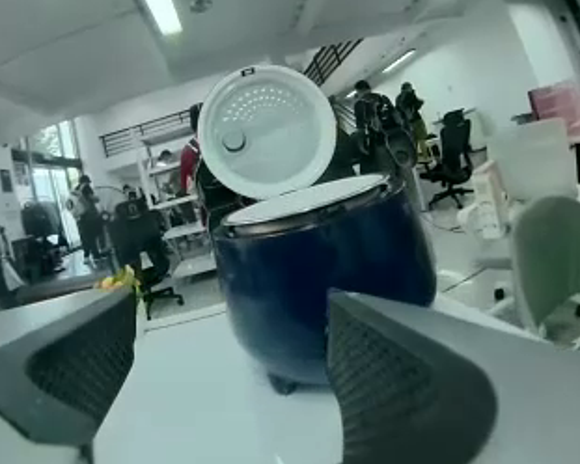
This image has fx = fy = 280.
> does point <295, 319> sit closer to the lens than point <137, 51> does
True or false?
True.
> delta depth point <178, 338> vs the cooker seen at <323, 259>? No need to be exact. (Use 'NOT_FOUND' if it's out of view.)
267 millimetres.
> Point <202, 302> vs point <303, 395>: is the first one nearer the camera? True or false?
False.
